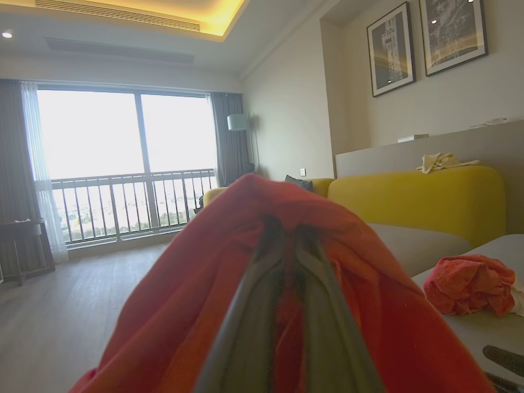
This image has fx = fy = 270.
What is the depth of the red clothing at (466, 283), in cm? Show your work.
True size: about 16.3 cm
Endpoints: (424, 282), (510, 286)
Apparent size = sqrt((510 - 424)^2 + (286 - 282)^2) = 86 px
Distance from the camera = focal length * true size / apparent size = 270 * 16.3 / 86 = 51.2 cm
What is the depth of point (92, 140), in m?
3.11
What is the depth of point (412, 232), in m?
1.31
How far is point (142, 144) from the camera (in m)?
3.42
